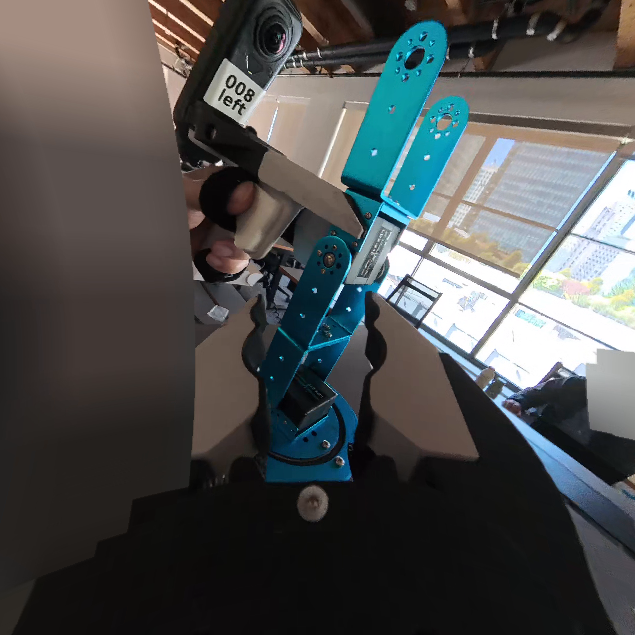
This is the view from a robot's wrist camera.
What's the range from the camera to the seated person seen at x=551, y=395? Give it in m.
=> 1.69 m
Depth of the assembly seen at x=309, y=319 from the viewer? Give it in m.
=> 0.16 m
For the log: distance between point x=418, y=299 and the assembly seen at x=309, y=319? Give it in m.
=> 2.70 m
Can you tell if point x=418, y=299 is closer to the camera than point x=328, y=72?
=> Yes
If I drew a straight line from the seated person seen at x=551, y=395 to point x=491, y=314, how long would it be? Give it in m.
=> 1.68 m
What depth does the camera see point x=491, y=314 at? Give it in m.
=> 3.17 m
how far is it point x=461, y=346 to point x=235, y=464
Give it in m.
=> 3.84 m
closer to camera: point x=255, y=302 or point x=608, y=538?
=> Point x=255, y=302
